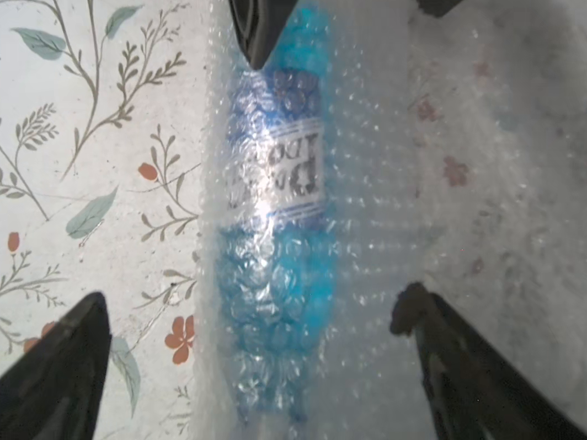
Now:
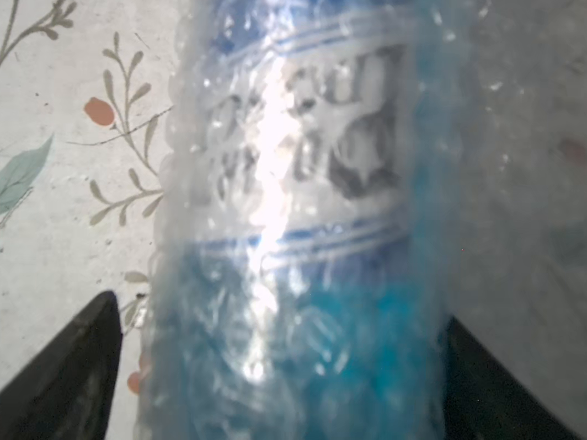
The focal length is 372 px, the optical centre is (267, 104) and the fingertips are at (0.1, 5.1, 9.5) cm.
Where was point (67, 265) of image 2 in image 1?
[125, 268]
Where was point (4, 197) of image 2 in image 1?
[84, 226]
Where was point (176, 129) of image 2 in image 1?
[206, 177]
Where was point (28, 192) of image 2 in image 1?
[101, 222]
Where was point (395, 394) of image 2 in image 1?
[330, 273]
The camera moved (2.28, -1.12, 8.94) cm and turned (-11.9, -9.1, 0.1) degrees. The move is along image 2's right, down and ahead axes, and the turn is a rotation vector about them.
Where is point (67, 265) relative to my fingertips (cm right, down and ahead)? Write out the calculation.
In image 1: (125, 268)
Lens distortion: small
Without the rotation = (125, 268) rotated by (11.9, 9.1, -0.1) degrees = (196, 177)
Parallax in x = 196 - 67 = 129 px
Pixels from centre = 196 - 267 = -71 px
Depth = (focal length × move right - pixels from centre × move ahead) / parallax = (372 × 2.28 - (-71) × 8.94) / 129 = (848.16 - (-634.74)) / 129 = 1482.9 / 129 = 11.5 cm
Right of the camera ≈ -6.2 cm
Down from the camera ≈ 4.7 cm
Offset = (right, down, depth) - fingertips = (-6.2, 4.7, 11.5) - (0.1, 5.1, 9.5) = (-6.3, -0.4, 2.0) cm
If I closed now, would that point be between the fingertips? no
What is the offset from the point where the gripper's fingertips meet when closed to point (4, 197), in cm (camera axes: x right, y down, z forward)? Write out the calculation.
In image 1: (84, 226)
Lens distortion: small
Without the rotation = (84, 226) rotated by (11.9, 9.1, -0.1) degrees = (159, 140)
Parallax in x = 159 - 4 = 155 px
Pixels from centre = 159 - 267 = -108 px
Depth = (focal length × move right - pixels from centre × move ahead) / parallax = (372 × 2.28 - (-108) × 8.94) / 155 = (848.16 - (-965.52)) / 155 = 1813.68 / 155 = 11.7 cm
Right of the camera ≈ -8.3 cm
Down from the camera ≈ 2.7 cm
Offset = (right, down, depth) - fingertips = (-8.3, 2.7, 11.7) - (0.1, 5.1, 9.5) = (-8.4, -2.4, 2.2) cm
If I closed now, would that point be between the fingertips? no
